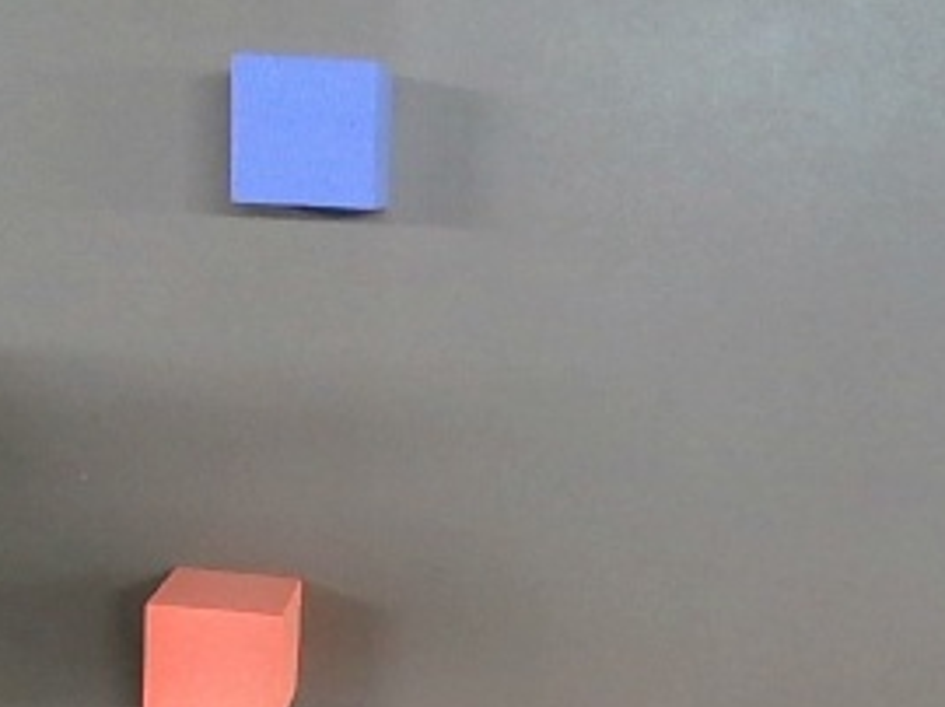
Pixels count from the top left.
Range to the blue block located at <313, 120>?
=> Around 56.1 centimeters.
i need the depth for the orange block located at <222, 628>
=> About 61.2 centimeters from the camera.
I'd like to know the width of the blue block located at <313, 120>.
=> About 6.6 centimeters across.
